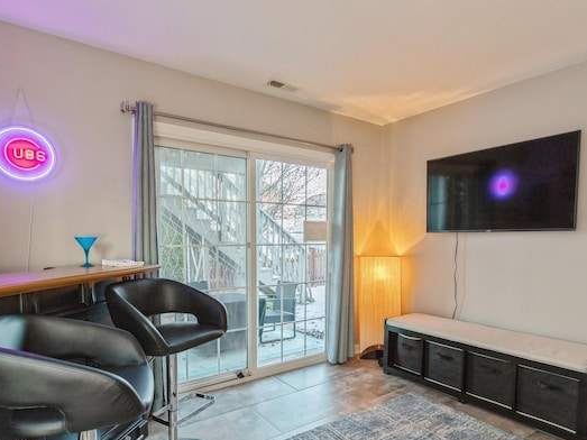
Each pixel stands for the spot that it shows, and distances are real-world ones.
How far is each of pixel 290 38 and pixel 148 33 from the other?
91cm

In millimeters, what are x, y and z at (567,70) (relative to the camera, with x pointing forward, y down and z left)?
(2494, -1146, -2096)

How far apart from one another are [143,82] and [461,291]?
129 inches

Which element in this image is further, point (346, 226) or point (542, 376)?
point (346, 226)

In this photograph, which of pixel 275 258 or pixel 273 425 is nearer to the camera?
pixel 273 425

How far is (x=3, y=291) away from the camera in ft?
4.22

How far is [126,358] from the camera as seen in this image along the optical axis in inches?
54.6

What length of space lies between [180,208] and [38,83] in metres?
1.19

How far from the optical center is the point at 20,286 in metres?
1.34

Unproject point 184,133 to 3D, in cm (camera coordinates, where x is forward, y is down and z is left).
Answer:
(263, -69, 86)

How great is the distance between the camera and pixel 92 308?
211cm

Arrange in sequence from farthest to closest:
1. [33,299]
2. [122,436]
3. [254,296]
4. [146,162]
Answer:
[254,296] > [146,162] > [122,436] > [33,299]

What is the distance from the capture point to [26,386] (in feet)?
3.26

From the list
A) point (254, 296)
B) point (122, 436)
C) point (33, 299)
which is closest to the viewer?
point (33, 299)

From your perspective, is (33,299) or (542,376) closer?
(33,299)

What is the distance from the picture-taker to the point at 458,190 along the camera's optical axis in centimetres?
308

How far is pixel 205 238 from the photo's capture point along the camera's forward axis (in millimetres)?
2838

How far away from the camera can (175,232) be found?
8.85 feet

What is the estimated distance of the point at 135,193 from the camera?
2388mm

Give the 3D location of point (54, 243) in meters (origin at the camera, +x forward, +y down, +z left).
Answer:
(2.15, 0.15, 1.53)

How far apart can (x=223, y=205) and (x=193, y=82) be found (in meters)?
1.03

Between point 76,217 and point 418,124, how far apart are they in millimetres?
3250

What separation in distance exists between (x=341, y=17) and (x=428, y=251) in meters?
2.39
